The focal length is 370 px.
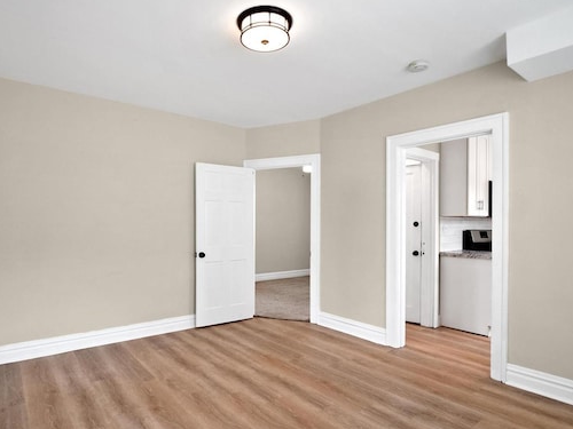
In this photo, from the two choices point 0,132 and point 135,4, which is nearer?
point 135,4

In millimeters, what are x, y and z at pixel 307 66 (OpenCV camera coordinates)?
(179, -1294, 3246)

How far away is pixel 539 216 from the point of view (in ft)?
9.62

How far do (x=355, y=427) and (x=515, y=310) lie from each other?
1.65 metres

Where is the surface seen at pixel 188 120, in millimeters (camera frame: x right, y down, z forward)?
(-1256, -1196, 4638)

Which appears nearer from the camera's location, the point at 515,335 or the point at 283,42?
the point at 283,42

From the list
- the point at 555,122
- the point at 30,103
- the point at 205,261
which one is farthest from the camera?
the point at 205,261

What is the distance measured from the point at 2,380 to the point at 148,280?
1.61 m

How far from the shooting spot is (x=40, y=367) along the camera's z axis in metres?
3.22

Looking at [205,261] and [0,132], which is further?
[205,261]

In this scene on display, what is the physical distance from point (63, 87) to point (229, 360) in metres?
3.18

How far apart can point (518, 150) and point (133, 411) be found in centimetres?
353

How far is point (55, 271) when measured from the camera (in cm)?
359

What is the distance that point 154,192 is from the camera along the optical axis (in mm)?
4310

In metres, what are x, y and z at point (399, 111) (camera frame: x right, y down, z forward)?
(1.17, -1.08, 3.92)

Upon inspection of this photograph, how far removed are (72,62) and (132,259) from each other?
2100mm

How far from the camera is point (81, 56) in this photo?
9.70 feet

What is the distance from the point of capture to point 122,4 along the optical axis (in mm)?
2255

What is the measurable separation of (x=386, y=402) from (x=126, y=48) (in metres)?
3.35

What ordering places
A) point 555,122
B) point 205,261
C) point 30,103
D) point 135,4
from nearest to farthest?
point 135,4, point 555,122, point 30,103, point 205,261

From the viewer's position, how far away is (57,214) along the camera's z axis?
3.62 m

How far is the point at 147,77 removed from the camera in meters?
3.39

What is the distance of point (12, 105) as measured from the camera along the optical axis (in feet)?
11.1
